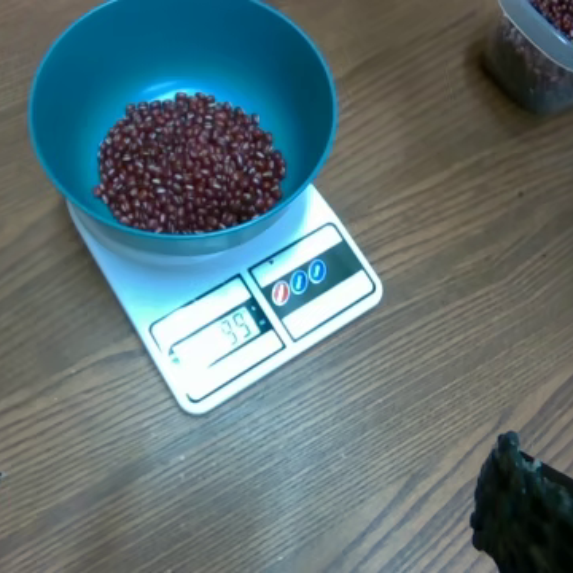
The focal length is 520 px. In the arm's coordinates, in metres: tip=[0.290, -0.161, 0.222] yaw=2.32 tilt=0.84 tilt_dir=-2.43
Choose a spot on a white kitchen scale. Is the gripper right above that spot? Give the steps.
White kitchen scale: pixel (231, 309)
Where the gripper would land: (222, 488)
Offset right in the picture ~ 0.003 m
Offset up in the picture ~ 0.106 m
Picture right, in the arm's axes = (cos(yaw), sin(yaw)) = (cos(2.32), sin(2.32)) = (-0.681, 0.732)
Picture up, in the arm's axes = (-sin(yaw), cos(yaw)) = (-0.732, -0.681)
Move = offset right * picture right + offset up * picture up = 0.003 * (-0.681, 0.732) + 0.106 * (-0.732, -0.681) = (-0.080, -0.070) m
Target = tip + move = (0.290, -0.161) + (-0.080, -0.070) = (0.210, -0.231) m
Distance to move = sqrt((-0.080)**2 + (-0.070)**2) = 0.106 m
Lined up (within 0.02 m)? 0.106 >= 0.02, so no
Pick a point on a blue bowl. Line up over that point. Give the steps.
Blue bowl: pixel (147, 48)
Where the gripper would land: (222, 488)
Offset right in the picture ~ -0.057 m
Offset up in the picture ~ 0.263 m
Picture right, in the arm's axes = (cos(yaw), sin(yaw)) = (cos(2.32), sin(2.32)) = (-0.681, 0.732)
Picture up, in the arm's axes = (-sin(yaw), cos(yaw)) = (-0.732, -0.681)
Move = offset right * picture right + offset up * picture up = -0.057 * (-0.681, 0.732) + 0.263 * (-0.732, -0.681) = (-0.154, -0.221) m
Target = tip + move = (0.290, -0.161) + (-0.154, -0.221) = (0.136, -0.382) m
Distance to move = sqrt((-0.154)**2 + (-0.221)**2) = 0.269 m
Lined up before the move (within 0.02 m)? 0.269 >= 0.02, so no
